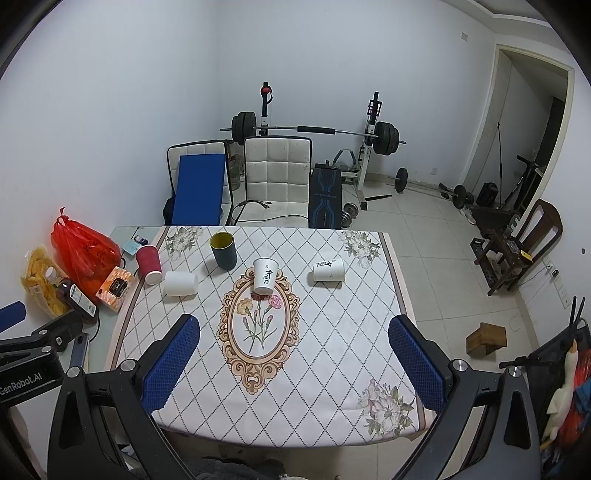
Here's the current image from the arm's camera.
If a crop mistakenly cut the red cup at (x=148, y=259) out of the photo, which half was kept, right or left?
Right

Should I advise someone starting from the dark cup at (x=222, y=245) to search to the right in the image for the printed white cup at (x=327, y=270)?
Yes

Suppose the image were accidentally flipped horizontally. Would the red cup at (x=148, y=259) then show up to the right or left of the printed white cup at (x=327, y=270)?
Right

